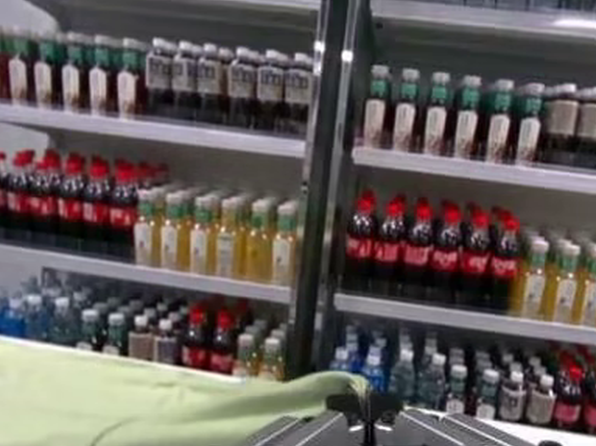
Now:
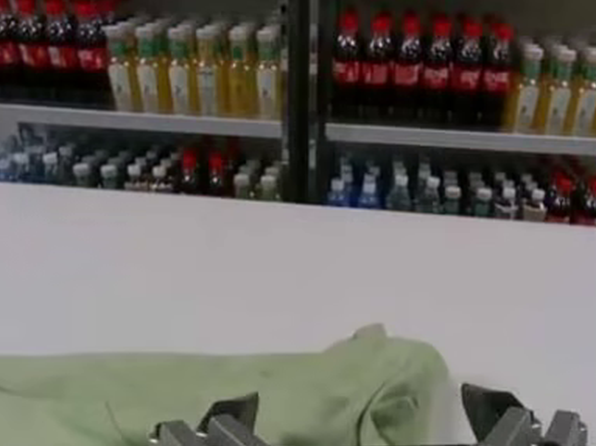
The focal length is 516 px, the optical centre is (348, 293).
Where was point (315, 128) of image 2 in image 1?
[324, 294]
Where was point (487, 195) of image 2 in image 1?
[494, 377]
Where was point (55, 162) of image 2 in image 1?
[66, 306]
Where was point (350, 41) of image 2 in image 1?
[365, 220]
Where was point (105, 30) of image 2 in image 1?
[139, 193]
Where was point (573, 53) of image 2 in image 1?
[577, 248]
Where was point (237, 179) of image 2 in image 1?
[241, 339]
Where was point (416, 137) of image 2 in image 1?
[423, 314]
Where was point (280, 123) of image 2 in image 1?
[290, 290]
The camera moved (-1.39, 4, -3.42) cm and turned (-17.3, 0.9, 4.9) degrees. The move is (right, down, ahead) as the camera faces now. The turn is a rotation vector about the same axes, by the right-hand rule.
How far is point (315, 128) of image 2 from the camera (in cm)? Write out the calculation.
In image 1: (324, 294)
Lens distortion: small
Corrected for the turn = (324, 294) rotated by (17.3, -0.9, -4.9) degrees = (308, 136)
Disparity in y = 136 − 128 = 8 px, too small to triangulate
Depth ≈ 120.1 cm
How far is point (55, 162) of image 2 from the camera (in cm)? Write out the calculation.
In image 1: (66, 306)
Lens distortion: small
Corrected for the turn = (66, 306) rotated by (17.3, -0.9, -4.9) degrees = (42, 172)
Disparity in x = 42 − 55 = -13 px
Pixels from centre = 42 − 348 = -306 px
Depth = (focal length × move right − pixels from centre × move ahead) ÷ disparity = (516 × (-1.39) − (-306) × (-3.42)) ÷ (-13) = (-717.24 − 1046.52) ÷ (-13) = -1763.76 ÷ (-13) = 135.7 cm
